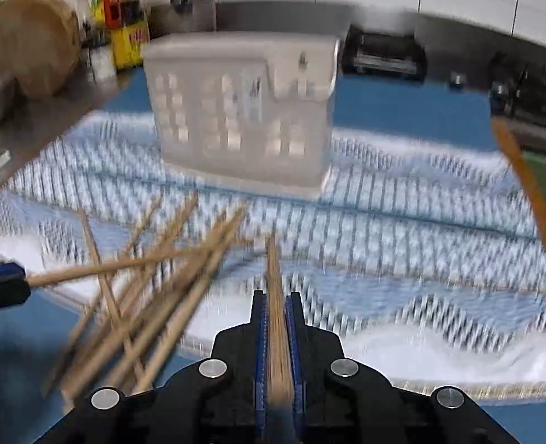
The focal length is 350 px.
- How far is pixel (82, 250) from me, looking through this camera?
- 30.7 cm
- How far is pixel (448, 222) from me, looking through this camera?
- 31.2 cm
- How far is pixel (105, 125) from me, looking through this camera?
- 50.3 cm
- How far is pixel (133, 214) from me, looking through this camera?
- 34.4 cm
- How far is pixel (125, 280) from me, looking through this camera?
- 28.1 cm
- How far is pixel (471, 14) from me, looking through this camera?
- 80.1 cm
